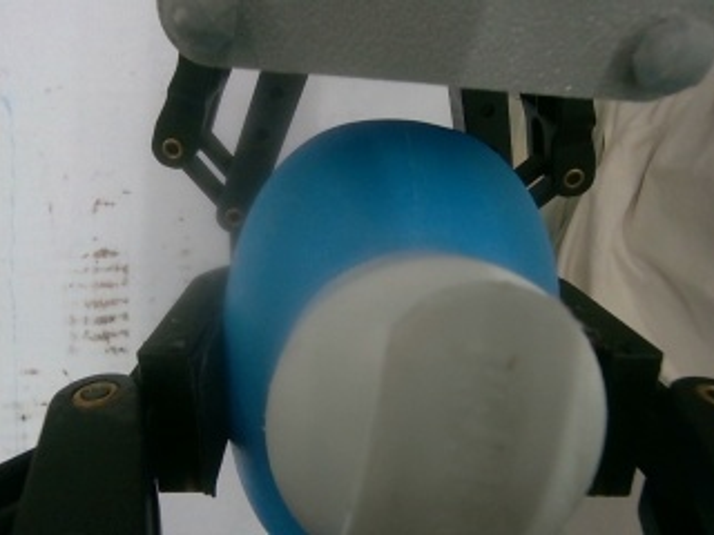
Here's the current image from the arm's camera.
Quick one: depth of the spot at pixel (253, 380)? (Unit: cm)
7.7 cm.

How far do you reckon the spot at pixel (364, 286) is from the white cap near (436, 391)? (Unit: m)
0.015 m.

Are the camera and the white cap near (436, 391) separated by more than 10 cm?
No.

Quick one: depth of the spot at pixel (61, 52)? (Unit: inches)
12.4 in.

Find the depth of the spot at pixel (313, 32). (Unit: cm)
6.1 cm.

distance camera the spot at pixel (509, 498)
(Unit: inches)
2.3 in.

